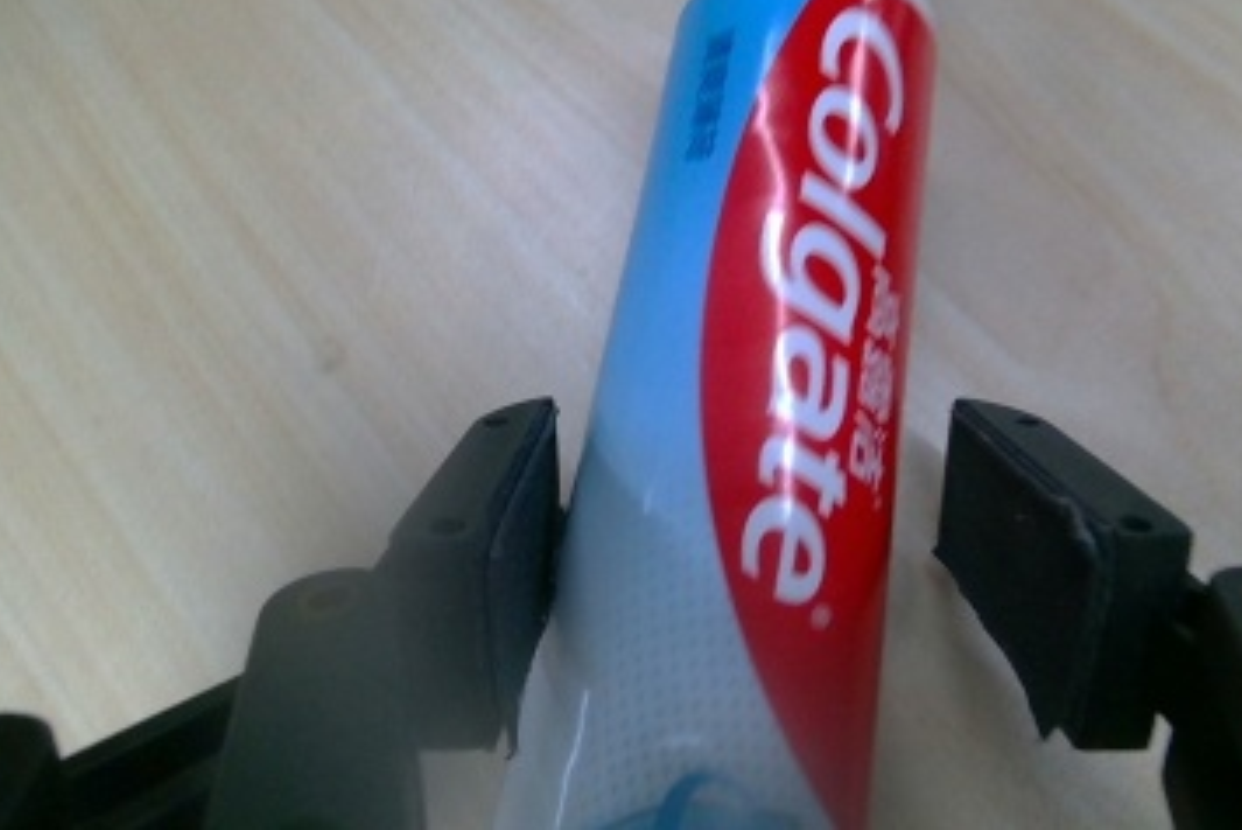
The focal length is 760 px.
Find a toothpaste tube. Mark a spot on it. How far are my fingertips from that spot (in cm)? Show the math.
Where the fingertips would meet: pixel (744, 453), depth ≈ 11.2 cm
Toothpaste tube: pixel (697, 709), depth ≈ 7.0 cm
Ahead = object depth - fingertip depth = 7.0 - 11.2 = -4.2 cm
Right of the fingertips ≈ -0.8 cm
Down from the fingertips ≈ 2.1 cm
Distance = √(ahead² + right² + down²) = √((-4.2)² + (-0.8)² + 2.1²) = 4.8 cm
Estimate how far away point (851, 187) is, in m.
0.091
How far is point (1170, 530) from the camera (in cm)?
6.4
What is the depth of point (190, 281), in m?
0.132
